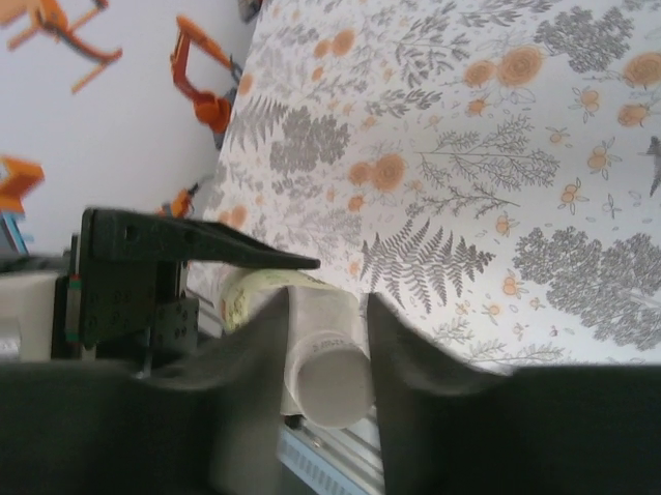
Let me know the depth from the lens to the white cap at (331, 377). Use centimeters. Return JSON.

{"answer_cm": 13.6}

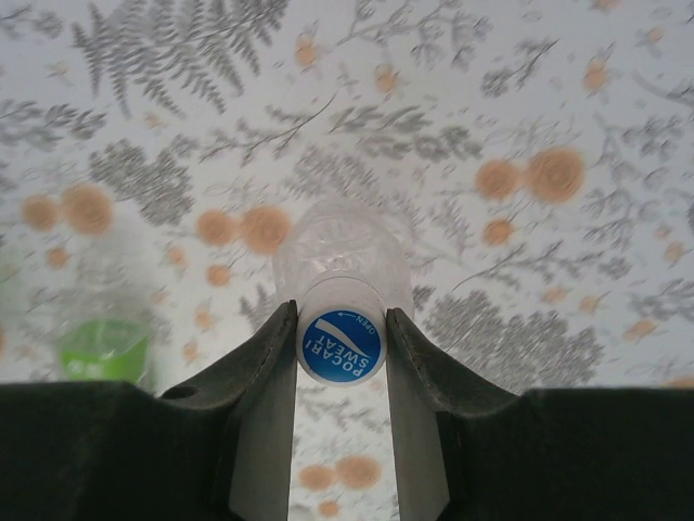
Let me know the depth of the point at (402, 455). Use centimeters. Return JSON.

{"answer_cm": 10.9}

